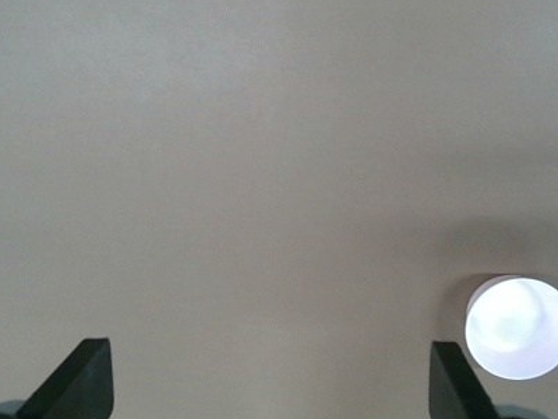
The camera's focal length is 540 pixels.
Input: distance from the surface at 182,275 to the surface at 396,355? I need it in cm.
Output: Just about 27 cm.
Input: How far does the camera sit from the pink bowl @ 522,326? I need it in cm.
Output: Close to 61 cm.
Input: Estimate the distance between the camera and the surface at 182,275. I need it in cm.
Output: I'd say 66 cm.
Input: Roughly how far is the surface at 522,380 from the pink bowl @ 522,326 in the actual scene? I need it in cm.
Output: 6 cm or so.
